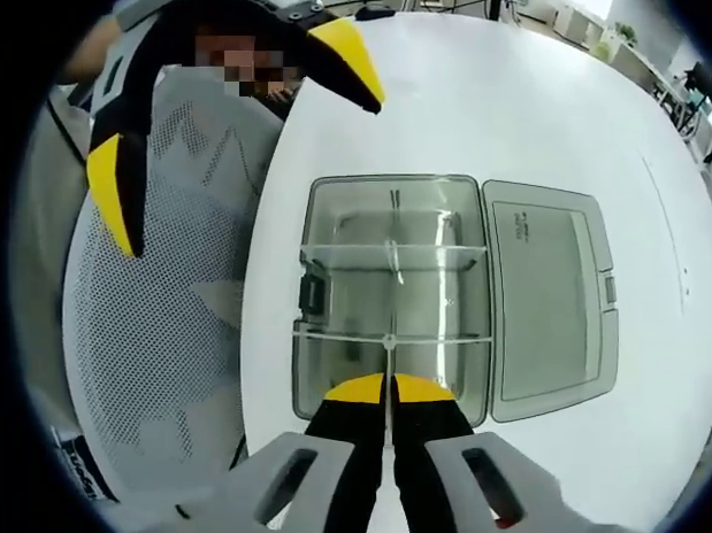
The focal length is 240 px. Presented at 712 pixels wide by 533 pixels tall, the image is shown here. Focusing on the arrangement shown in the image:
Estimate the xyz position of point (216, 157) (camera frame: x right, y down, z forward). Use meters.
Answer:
(-0.155, -0.117, 0.215)

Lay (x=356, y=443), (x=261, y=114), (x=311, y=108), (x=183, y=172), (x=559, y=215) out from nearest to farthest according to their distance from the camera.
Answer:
1. (x=356, y=443)
2. (x=559, y=215)
3. (x=183, y=172)
4. (x=261, y=114)
5. (x=311, y=108)

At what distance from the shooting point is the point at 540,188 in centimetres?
13.8

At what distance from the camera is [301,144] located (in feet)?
0.803

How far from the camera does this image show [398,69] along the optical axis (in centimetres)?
26.1

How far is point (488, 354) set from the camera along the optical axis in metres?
0.117

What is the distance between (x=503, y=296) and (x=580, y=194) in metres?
0.121

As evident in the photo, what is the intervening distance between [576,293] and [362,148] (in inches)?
9.46

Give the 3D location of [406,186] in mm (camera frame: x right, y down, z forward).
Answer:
(35, -57, 164)

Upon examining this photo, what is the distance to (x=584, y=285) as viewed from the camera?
132 millimetres

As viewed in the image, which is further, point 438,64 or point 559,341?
point 438,64

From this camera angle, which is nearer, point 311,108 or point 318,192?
point 318,192

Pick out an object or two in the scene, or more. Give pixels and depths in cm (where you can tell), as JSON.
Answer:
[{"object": "round white table", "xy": [488, 91], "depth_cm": 22.3}, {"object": "grey mesh chair", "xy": [154, 332]}, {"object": "guide fixture", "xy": [390, 292], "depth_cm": 18.1}, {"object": "thin clear divider", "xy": [388, 357]}]

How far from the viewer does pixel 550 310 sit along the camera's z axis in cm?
13.4

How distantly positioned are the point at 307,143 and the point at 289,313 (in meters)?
0.182

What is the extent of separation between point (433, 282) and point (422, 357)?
5.8 cm

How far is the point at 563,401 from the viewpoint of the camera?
99 millimetres

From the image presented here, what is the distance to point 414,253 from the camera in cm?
14.7
